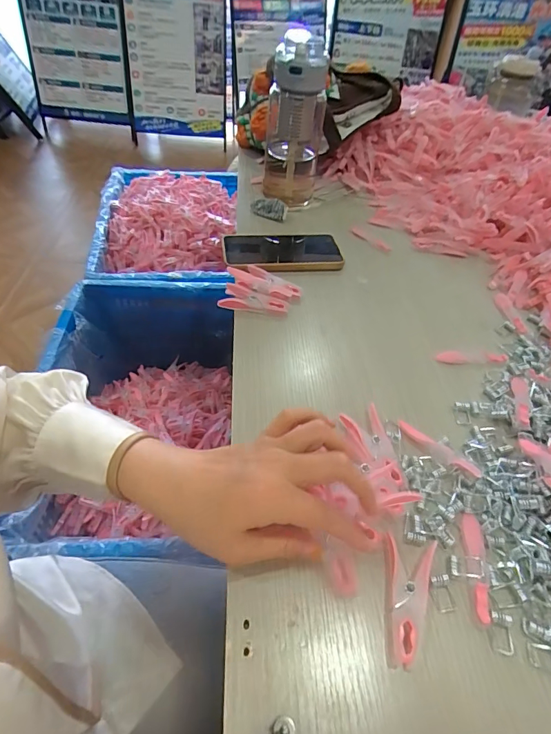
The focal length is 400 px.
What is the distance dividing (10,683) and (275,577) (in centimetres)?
15.5

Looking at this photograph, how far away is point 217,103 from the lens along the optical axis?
2344 millimetres

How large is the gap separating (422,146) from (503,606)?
72.0 cm

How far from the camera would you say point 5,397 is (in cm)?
30.7

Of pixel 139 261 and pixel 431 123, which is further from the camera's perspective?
pixel 139 261

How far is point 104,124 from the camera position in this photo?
2398 millimetres

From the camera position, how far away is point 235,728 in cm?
22.5

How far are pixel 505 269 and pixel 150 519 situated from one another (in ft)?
2.401

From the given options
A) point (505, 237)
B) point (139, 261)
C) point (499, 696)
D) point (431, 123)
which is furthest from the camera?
point (139, 261)

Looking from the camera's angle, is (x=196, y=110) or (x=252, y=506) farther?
(x=196, y=110)

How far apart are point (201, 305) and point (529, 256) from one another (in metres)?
0.725

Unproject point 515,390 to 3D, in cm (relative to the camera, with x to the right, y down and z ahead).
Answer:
(24.2, 2.3, 40.6)

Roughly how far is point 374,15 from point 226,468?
9.117 feet

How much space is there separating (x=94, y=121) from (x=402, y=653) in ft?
9.543

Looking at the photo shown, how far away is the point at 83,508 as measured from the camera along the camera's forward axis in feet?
2.632

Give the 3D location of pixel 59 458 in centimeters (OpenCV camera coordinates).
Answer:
(-15.8, 6.7, 29.4)

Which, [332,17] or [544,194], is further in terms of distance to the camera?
[332,17]

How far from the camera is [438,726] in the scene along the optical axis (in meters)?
0.232

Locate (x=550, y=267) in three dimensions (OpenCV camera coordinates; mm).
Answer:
(357, -130, 523)

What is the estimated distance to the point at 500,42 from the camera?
2.046 m

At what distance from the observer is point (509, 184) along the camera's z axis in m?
0.621

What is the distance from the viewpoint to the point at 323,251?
0.553m

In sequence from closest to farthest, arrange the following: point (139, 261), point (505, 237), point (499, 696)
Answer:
point (499, 696)
point (505, 237)
point (139, 261)
